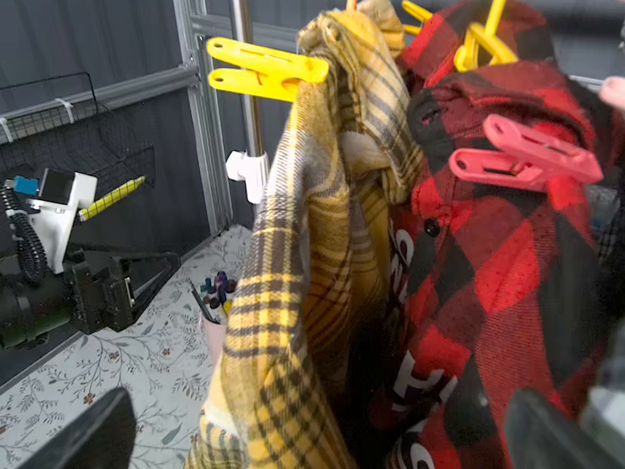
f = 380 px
(1) After turning the printed photo 180 degrees, which side of the yellow clothespin at (274, 74) is the red clothespin at (535, 156) on, left or right? Answer in JSON.
Solution: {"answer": "left"}
(2) If this photo were mirrored horizontally, which would appear on the left, the red clothespin at (535, 156) or the yellow clothespin at (274, 74)? Answer in JSON.
Solution: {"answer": "the red clothespin"}
